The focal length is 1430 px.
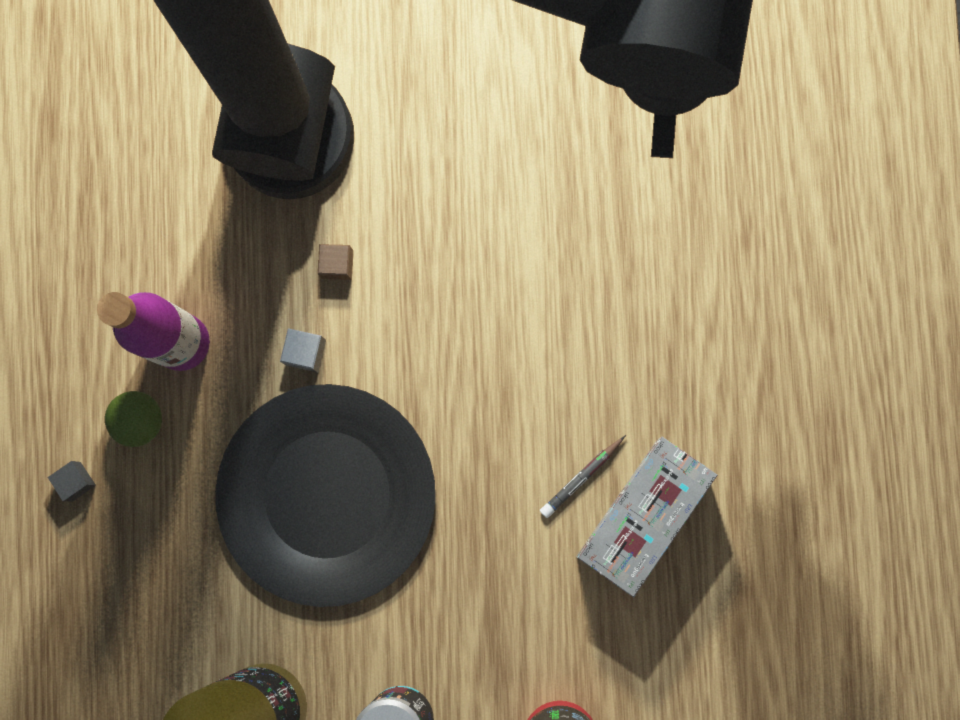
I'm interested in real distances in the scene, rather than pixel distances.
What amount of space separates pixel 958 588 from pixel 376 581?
578 mm

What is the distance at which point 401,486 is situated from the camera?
4.758 ft

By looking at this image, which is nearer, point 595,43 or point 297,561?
point 595,43

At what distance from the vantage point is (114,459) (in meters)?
1.477

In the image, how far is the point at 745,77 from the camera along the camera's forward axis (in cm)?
149.0

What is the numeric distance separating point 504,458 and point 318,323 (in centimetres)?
23.8

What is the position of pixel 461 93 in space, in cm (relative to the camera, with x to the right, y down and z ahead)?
(-1.9, -28.0, 150.3)

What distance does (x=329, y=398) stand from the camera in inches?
57.49

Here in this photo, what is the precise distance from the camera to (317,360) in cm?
145.6

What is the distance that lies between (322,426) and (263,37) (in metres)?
0.462

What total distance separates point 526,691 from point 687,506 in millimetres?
253

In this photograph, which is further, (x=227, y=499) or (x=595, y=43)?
(x=227, y=499)

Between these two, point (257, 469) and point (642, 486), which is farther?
point (257, 469)

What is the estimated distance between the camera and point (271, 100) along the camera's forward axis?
1261 mm

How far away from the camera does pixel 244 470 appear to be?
1.458 meters

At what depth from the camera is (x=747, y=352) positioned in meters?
1.457

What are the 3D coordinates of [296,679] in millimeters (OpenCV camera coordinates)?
(-184, 321, 1439)
